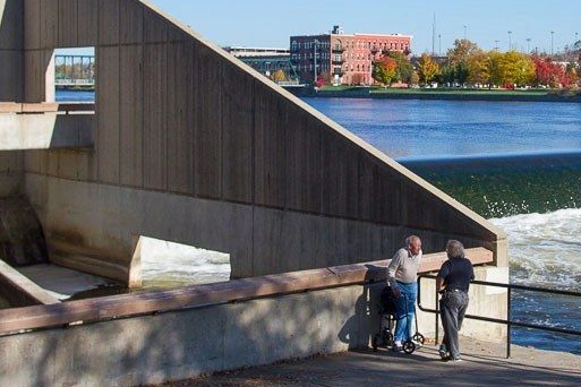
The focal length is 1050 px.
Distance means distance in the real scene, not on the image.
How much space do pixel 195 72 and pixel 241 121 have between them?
165 cm

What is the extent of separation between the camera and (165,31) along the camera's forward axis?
68.6ft

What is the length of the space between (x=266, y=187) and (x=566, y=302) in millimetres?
6265

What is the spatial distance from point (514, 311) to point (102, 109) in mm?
9897

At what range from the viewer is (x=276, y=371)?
10.9m

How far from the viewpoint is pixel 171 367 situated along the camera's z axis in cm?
1047

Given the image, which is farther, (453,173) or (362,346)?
(453,173)

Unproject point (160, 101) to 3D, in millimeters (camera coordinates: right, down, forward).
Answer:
(-2595, -1861, 21305)

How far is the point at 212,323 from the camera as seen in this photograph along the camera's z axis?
10733mm

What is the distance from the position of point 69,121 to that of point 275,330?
13778 millimetres

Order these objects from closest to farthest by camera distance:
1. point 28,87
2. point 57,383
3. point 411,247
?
1. point 57,383
2. point 411,247
3. point 28,87

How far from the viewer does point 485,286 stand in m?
13.7

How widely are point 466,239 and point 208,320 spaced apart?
550 centimetres

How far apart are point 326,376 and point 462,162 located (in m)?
19.1

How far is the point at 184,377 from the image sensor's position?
34.8 ft

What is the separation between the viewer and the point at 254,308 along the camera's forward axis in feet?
36.1

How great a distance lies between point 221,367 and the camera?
35.6 ft

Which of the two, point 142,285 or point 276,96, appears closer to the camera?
point 276,96

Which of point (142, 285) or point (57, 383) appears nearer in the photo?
point (57, 383)

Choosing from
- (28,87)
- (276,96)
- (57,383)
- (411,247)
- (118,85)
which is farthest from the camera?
(28,87)

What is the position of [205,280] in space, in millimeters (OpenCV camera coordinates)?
(-1804, 1845, 23223)

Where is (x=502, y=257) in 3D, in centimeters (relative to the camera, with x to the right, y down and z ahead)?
(290, 88, 1434)

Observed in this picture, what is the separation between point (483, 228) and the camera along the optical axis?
1456cm
